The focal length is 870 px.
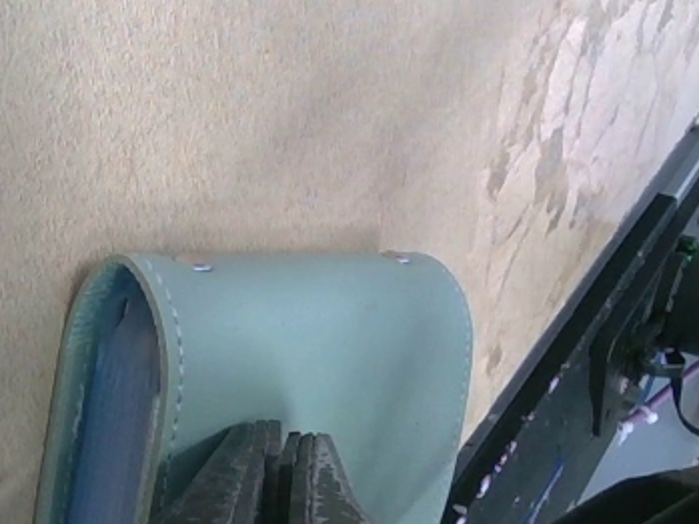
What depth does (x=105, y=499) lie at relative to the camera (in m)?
0.141

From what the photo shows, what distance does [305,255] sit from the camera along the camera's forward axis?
0.178m

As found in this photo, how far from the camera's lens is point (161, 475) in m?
0.131

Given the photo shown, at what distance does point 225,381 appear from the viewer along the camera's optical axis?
0.140 meters

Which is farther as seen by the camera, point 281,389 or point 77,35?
point 281,389

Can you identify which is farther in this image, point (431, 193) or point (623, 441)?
point (623, 441)

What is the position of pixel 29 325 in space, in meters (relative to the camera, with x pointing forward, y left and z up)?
(0.133, 0.050, -0.010)

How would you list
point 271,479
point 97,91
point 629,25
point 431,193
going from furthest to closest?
1. point 629,25
2. point 431,193
3. point 97,91
4. point 271,479

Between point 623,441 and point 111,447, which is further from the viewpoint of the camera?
point 623,441

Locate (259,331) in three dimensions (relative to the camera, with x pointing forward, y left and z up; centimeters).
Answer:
(14.8, 1.6, -1.2)

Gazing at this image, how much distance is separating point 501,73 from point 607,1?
87mm

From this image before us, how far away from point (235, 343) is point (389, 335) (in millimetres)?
53

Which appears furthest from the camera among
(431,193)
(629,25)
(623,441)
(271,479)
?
(623,441)

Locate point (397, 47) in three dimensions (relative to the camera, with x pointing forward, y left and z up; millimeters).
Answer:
(205, -11, 50)

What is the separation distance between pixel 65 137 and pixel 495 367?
0.751 feet

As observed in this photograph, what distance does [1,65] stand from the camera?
0.385 ft

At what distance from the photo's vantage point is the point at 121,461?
138 millimetres

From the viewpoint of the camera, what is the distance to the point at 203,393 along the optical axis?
0.135 m

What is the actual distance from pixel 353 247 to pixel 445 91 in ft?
0.167

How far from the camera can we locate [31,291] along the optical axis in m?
0.132

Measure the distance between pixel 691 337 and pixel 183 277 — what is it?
416mm

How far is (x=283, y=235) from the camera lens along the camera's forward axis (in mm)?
186

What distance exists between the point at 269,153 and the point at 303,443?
0.068 meters
